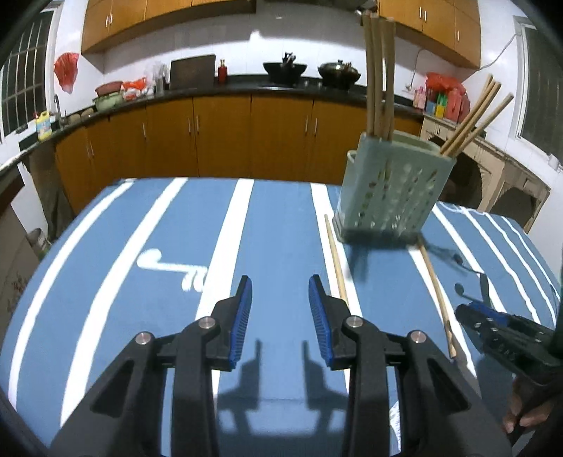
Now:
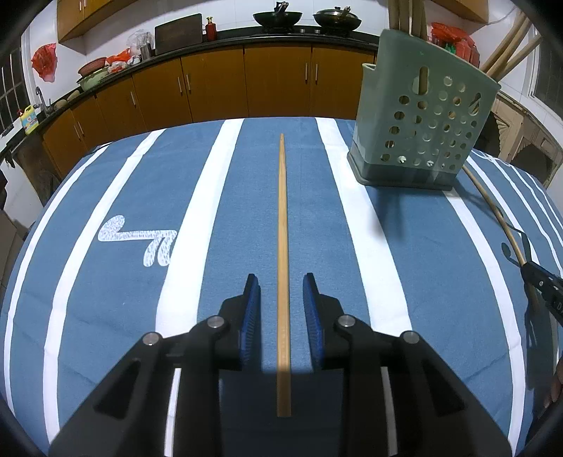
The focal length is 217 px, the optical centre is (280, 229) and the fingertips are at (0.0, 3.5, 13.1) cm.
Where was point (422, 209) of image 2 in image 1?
[386, 261]
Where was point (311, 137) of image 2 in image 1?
[306, 202]
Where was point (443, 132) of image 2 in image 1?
[404, 203]
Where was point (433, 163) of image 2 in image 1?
[396, 226]
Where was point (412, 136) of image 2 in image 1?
[379, 209]
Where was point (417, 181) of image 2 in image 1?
[384, 238]
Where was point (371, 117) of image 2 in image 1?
[349, 195]
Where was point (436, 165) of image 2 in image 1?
[399, 227]
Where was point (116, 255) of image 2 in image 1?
[156, 279]
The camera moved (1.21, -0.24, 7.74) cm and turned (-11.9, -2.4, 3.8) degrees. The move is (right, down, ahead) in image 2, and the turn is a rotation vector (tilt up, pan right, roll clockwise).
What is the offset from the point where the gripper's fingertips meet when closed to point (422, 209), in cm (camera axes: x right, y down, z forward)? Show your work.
In image 1: (386, 261)
Lens distortion: too large to triangulate
Depth by eye ~ 17.2 cm
Right of the camera ~ 13.4 cm
Down from the camera ~ -1.9 cm
From the fingertips = (right, down, depth) - fingertips = (13.4, -1.9, 17.2) - (0.0, 3.5, 13.1) = (13.4, -5.4, 4.1) cm
Between the fingers? no
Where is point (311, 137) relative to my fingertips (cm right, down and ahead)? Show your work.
In image 1: (306, 202)
Lens distortion: too large to triangulate
Depth by eye ~ 24.8 cm
Right of the camera ~ 3.7 cm
Down from the camera ~ -11.3 cm
From the fingertips = (right, down, depth) - fingertips = (3.7, -11.3, 24.8) - (0.0, 3.5, 13.1) = (3.7, -14.8, 11.7) cm
Between the fingers? no
